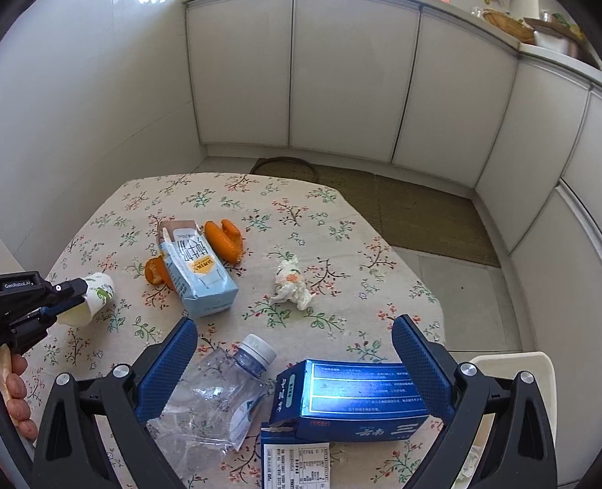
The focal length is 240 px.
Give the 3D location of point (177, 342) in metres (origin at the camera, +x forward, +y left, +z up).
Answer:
(0.084, 0.050, -0.040)

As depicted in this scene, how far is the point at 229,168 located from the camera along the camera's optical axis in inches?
37.01

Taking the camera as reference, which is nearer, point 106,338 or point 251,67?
point 106,338

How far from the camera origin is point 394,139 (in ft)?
2.589

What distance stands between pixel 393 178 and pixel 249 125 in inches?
24.21

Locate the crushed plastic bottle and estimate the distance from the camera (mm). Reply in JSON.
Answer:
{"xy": [217, 389], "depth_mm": 189}

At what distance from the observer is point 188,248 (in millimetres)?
256

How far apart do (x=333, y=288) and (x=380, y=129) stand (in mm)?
726

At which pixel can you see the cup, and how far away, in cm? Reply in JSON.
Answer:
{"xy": [93, 298], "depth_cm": 19.7}

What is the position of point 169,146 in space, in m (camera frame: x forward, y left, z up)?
(0.738, 0.475, 0.363)

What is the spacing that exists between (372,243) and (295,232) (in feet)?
0.366

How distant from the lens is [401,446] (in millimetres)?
152

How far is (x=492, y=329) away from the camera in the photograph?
496 mm

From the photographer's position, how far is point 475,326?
50.9 cm

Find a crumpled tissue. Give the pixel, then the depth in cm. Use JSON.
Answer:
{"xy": [291, 284], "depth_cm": 24.5}

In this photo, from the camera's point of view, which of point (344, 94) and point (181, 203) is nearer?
point (181, 203)

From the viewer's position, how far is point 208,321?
0.779 feet

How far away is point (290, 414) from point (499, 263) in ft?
2.941

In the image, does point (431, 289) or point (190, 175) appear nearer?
point (190, 175)

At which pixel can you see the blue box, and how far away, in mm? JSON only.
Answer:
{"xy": [354, 394], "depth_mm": 156}

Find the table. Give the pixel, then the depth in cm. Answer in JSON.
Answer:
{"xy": [339, 212], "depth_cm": 36.8}

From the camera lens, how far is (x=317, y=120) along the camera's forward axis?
0.796 m
